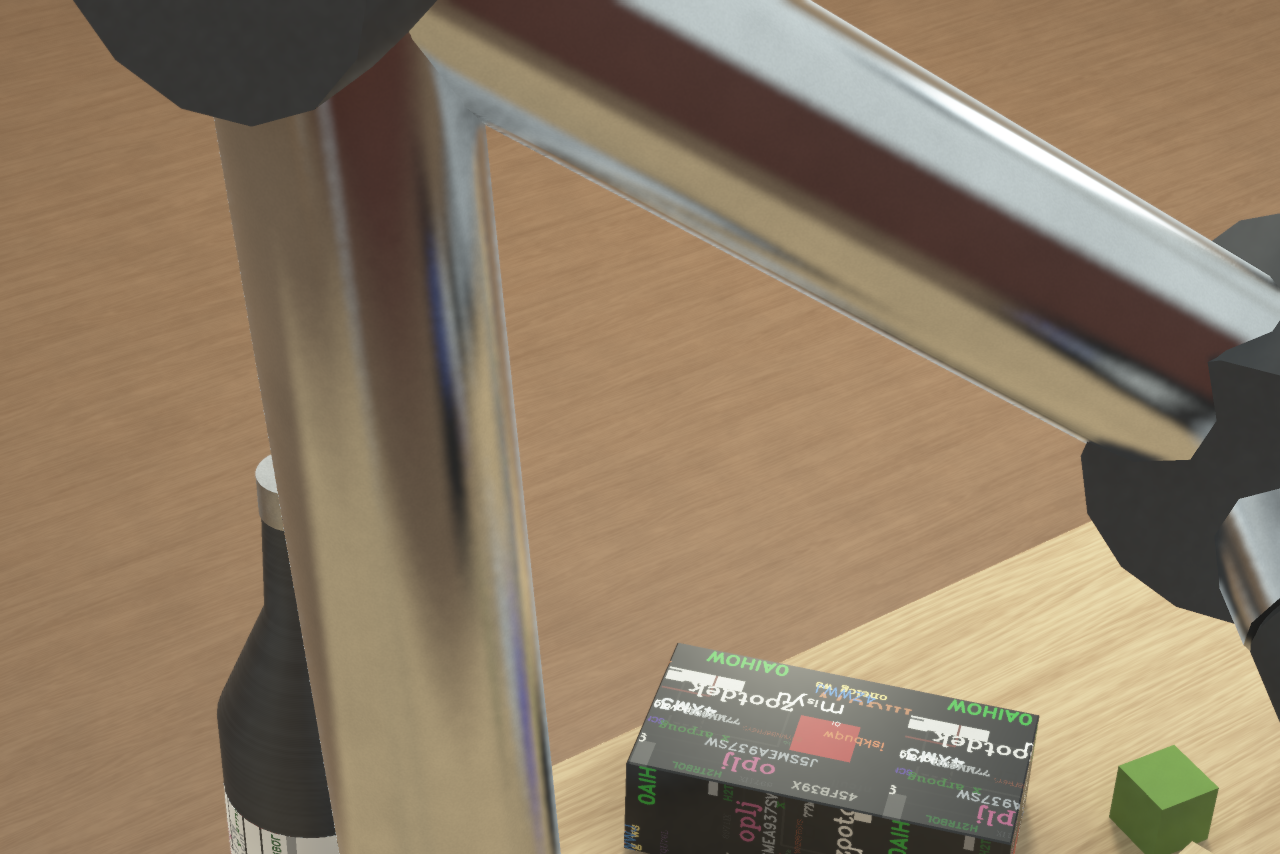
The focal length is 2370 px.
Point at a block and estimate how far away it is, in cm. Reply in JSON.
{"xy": [1163, 801], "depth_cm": 113.2}
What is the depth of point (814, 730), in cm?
113.4
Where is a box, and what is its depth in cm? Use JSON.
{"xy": [820, 765], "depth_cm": 111.4}
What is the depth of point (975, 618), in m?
1.296
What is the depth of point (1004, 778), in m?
1.109
